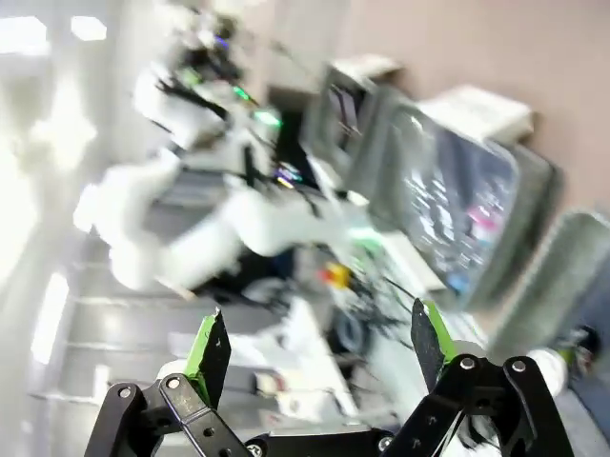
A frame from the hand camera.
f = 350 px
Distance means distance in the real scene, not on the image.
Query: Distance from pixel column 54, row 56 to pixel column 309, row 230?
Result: 3.02 m
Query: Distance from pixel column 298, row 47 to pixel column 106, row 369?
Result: 2.89 m
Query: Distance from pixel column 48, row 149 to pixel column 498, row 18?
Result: 3.27 m
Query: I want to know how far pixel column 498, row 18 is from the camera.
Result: 0.40 m
